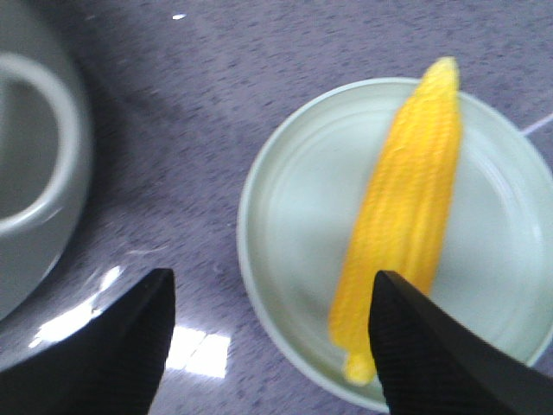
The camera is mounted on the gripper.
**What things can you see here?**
corn cob, round plate, grey round object, speckled surface, dark gripper fingers

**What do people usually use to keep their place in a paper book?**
a bookmark

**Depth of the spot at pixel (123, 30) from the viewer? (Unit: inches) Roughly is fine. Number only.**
12

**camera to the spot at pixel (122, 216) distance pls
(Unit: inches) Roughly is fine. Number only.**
11

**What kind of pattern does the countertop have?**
fine speckles

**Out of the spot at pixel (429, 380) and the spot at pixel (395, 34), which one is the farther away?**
spot at pixel (395, 34)

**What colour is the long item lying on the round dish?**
It is yellow-orange.

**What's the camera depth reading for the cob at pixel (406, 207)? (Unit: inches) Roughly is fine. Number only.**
9

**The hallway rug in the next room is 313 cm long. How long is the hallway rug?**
The hallway rug is 313 cm long.

